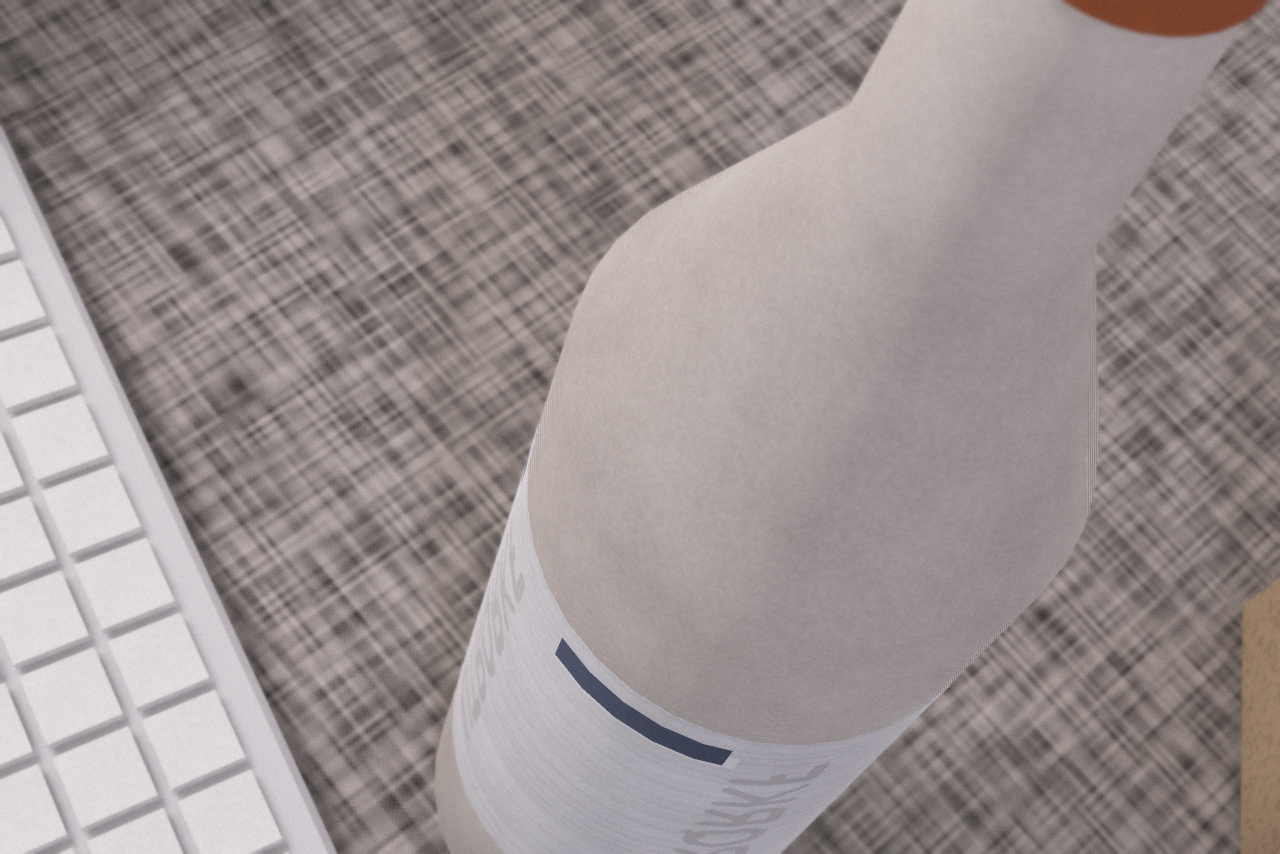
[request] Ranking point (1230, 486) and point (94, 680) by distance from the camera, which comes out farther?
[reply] point (1230, 486)
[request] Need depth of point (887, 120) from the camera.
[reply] around 7.7in
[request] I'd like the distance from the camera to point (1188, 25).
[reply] around 6.5in
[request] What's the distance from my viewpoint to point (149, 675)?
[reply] around 15.6in
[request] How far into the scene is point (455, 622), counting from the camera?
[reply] around 17.0in
